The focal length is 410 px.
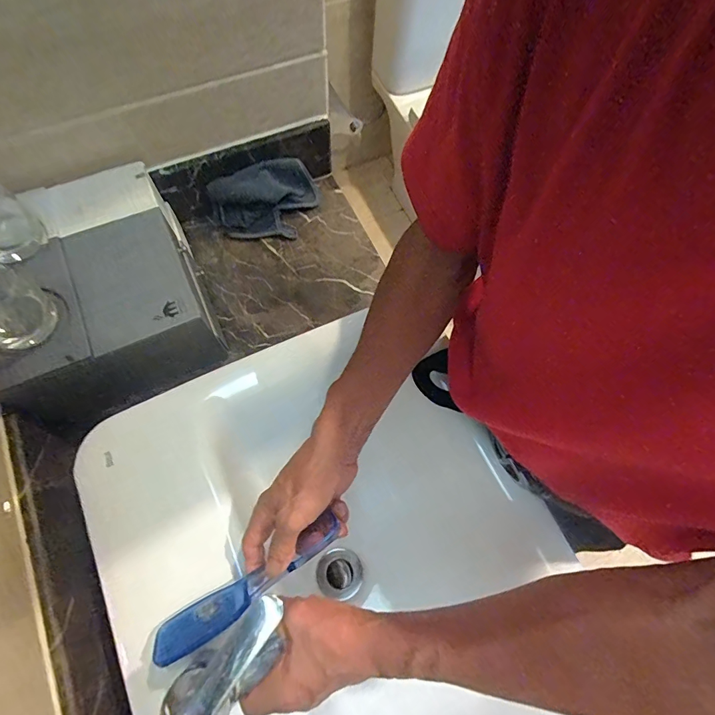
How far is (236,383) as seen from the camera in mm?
486

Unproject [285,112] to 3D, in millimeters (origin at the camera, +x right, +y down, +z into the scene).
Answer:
(-101, -344, 574)

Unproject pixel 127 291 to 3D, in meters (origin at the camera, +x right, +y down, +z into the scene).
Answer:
(-0.267, -0.076, 0.473)

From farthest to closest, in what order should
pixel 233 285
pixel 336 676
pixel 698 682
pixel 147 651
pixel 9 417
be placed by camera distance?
pixel 233 285
pixel 9 417
pixel 147 651
pixel 336 676
pixel 698 682

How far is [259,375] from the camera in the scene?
0.493m

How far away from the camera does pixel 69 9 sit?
344mm

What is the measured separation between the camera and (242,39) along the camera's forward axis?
0.487 m

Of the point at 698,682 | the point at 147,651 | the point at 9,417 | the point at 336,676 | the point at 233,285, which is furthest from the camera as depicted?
the point at 233,285

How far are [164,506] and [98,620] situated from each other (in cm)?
12.9

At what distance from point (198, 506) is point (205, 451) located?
0.194 feet

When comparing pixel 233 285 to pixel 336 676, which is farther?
pixel 233 285

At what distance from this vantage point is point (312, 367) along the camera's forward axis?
0.515 metres

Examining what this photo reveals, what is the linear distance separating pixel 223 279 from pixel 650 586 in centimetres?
58.6

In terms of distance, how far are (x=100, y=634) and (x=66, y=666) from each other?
0.039 metres

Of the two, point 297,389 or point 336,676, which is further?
point 297,389

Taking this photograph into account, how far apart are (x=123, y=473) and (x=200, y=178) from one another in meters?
0.414

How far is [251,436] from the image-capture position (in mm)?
497

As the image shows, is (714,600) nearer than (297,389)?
Yes

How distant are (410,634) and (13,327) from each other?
487mm

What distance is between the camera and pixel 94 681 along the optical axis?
39.5 centimetres

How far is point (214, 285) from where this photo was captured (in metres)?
0.608

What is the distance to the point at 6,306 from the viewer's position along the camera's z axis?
44.1 cm

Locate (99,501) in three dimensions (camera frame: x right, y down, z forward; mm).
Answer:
(-266, 149, 422)
